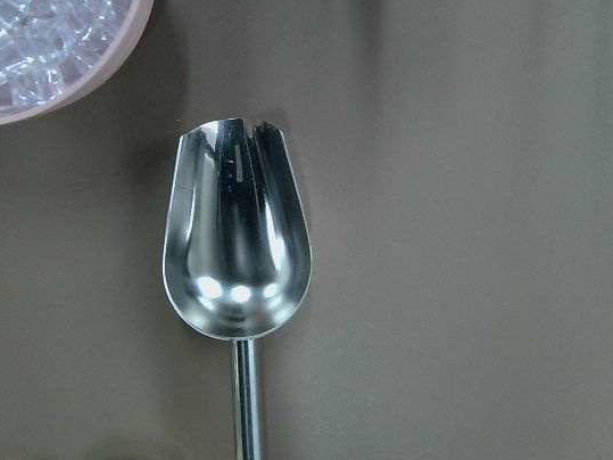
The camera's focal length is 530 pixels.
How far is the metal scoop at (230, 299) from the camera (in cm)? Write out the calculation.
Actual size ≈ 8.3 cm
Opposite edges: (169, 294), (298, 306)
Size in pixels = √((298 − 169)² + (306 − 294)²) = 130 px
Distance = focal length × actual size ÷ size in pixels = 530 × 8.3 ÷ 130 = 33.8 cm
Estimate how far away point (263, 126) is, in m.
0.358
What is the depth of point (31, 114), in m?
0.278
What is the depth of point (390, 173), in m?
0.370
